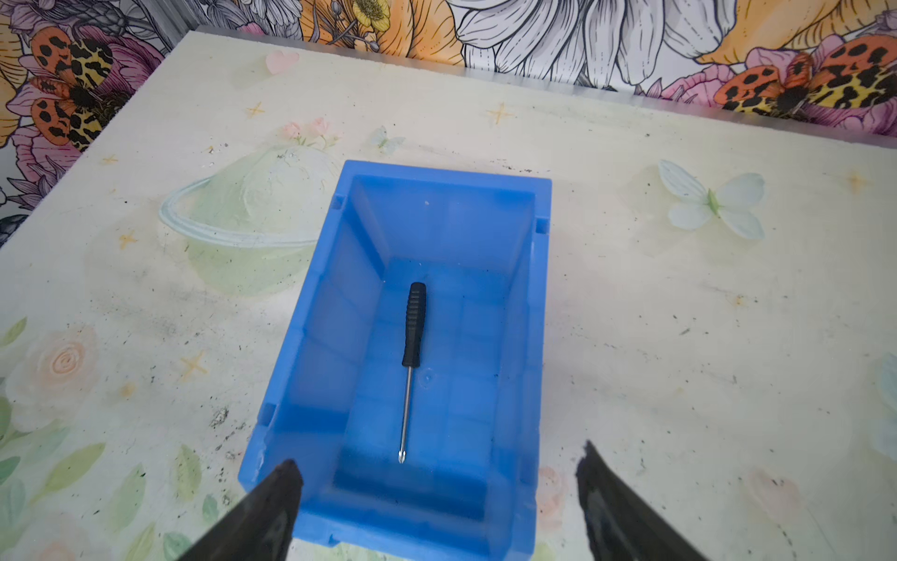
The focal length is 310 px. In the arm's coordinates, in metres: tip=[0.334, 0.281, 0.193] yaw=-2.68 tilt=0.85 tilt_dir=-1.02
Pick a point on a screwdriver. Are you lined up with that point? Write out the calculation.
Screwdriver: at (416, 310)
Spot straight below the gripper: (458, 444)
Gap right in the picture ≈ -0.035 m
Gap up in the picture ≈ 0.105 m
Picture right, in the arm's axes = (cos(yaw), sin(yaw)) = (cos(-2.68), sin(-2.68)) = (-0.895, -0.445)
Picture up, in the arm's axes = (-sin(yaw), cos(yaw)) = (0.445, -0.895)
Move = gap right * picture right + gap up * picture up = -0.035 * (-0.895, -0.445) + 0.105 * (0.445, -0.895) = (0.078, -0.078) m
Goal = tip + move = (0.334, 0.281) + (0.078, -0.078) = (0.412, 0.203) m
Length of the move = sqrt(0.078^2 + (-0.078)^2) = 0.110 m
Lined up (within 0.02 m)? 0.110 >= 0.02, so no
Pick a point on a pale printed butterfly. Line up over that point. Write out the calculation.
Pale printed butterfly: at (705, 203)
Spot straight below the gripper: (458, 444)
Gap right in the picture ≈ 0.262 m
Gap up in the picture ≈ 0.214 m
Picture right, in the arm's axes = (cos(yaw), sin(yaw)) = (cos(-2.68), sin(-2.68)) = (-0.895, -0.445)
Picture up, in the arm's axes = (-sin(yaw), cos(yaw)) = (0.445, -0.895)
Move = gap right * picture right + gap up * picture up = 0.262 * (-0.895, -0.445) + 0.214 * (0.445, -0.895) = (-0.139, -0.308) m
Goal = tip + move = (0.334, 0.281) + (-0.139, -0.308) = (0.195, -0.027) m
Length of the move = sqrt((-0.139)^2 + (-0.308)^2) = 0.338 m
Already lined up (within 0.02 m)? 0.338 >= 0.02, so no
